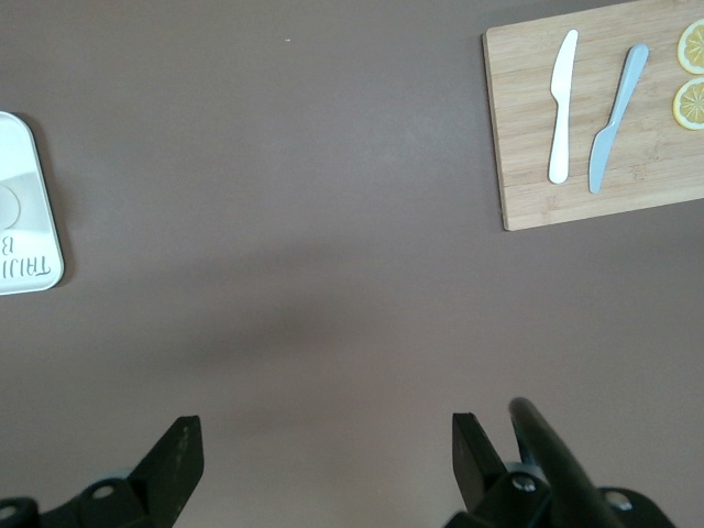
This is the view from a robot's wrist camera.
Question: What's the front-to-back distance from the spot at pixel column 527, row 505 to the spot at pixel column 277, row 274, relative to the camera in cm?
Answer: 45.3

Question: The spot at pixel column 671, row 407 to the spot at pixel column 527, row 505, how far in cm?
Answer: 64.7

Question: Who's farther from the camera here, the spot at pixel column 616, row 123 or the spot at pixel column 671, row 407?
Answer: spot at pixel column 671, row 407

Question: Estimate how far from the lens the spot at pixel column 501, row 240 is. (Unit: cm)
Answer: 54.3

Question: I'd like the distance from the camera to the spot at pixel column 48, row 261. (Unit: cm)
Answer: 54.0

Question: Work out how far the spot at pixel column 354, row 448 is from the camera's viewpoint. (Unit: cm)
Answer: 59.1

